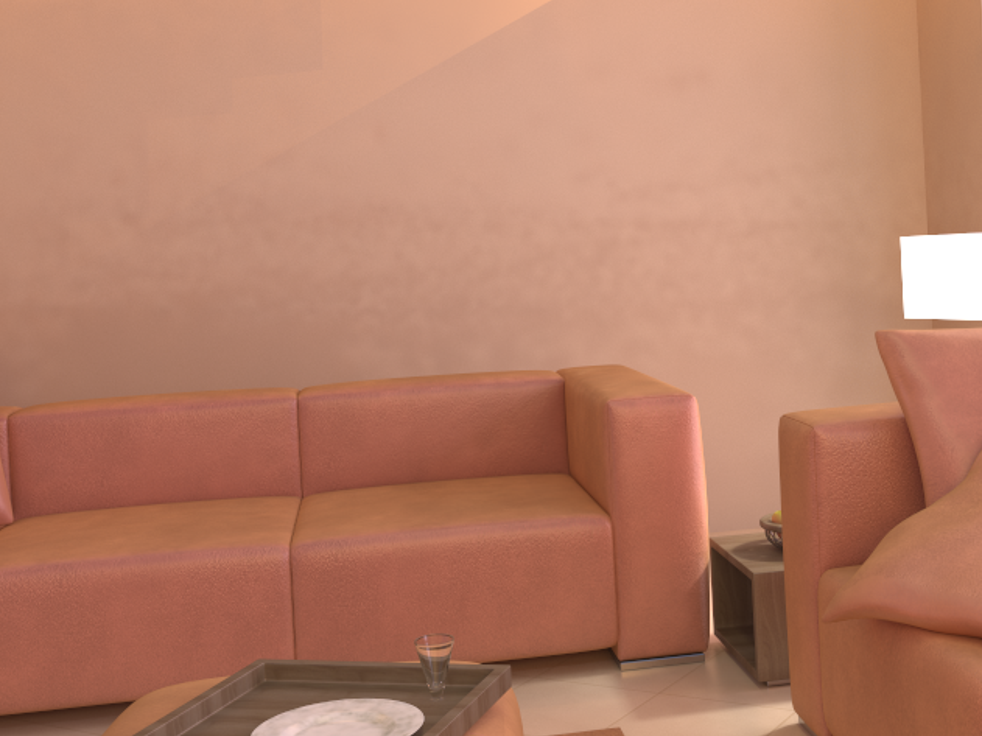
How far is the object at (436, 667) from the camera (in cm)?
210.3
